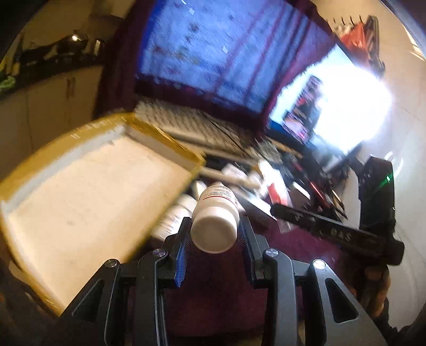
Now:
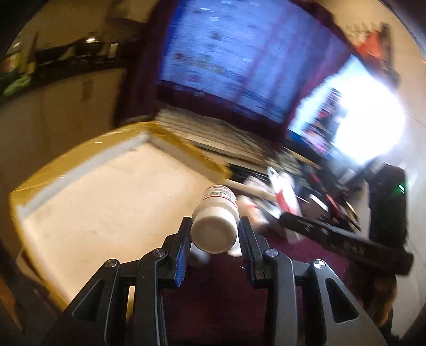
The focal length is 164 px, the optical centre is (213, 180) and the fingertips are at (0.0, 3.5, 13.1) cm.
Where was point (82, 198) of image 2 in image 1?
[60, 193]
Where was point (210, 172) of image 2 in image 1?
[187, 161]
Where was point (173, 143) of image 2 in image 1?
[150, 134]
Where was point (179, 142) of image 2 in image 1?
[157, 133]
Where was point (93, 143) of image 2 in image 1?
[70, 138]
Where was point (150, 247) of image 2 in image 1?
[128, 240]
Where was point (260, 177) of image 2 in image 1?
[238, 166]
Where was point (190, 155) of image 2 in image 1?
[167, 146]
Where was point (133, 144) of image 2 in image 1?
[110, 137]
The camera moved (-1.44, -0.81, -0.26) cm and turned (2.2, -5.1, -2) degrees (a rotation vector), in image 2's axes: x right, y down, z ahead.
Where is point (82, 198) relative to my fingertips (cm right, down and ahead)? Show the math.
Same point in image 1: (60, 193)
Lens distortion: too large to triangulate
Estimated depth ≈ 16.8 cm
Right of the camera ≈ -17.9 cm
Down from the camera ≈ 2.6 cm
From the fingertips = (right, down, depth) - fingertips = (-17.9, 2.6, 16.8) - (0.0, 3.5, 13.1) = (-17.9, -0.9, 3.7) cm
Is that point where the fingertips would close? no
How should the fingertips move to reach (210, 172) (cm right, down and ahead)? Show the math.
Same point in image 1: (187, 161)
Lens distortion: small
Corrected for the turn = (187, 161) rotated by (-2.2, 5.1, 2) degrees = (202, 167)
Disparity in x = 202 - 210 = -8 px, too small to triangulate
Estimated depth ≈ 29.5 cm
Right of the camera = (x - centre x) × depth / focal length = (210 - 213) × 29.5 / 164 = -0.5 cm
Down from the camera = (y - centre y) × depth / focal length = (172 - 180) × 29.5 / 164 = -1.4 cm
From the fingertips = (right, down, depth) - fingertips = (-0.5, -1.4, 29.5) - (0.0, 3.5, 13.1) = (-0.5, -4.9, 16.4) cm
Is that point where the fingertips would close? no
